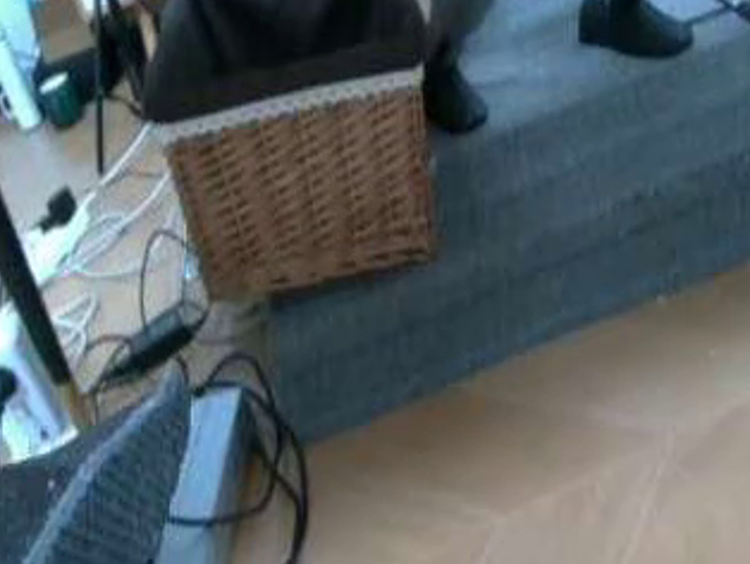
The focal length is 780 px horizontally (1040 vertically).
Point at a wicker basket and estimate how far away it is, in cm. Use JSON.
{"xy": [299, 185], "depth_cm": 89.8}
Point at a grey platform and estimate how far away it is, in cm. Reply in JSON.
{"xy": [619, 178], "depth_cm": 97.0}
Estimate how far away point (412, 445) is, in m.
0.930
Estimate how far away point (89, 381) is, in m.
1.218
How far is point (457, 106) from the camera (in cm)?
116.4
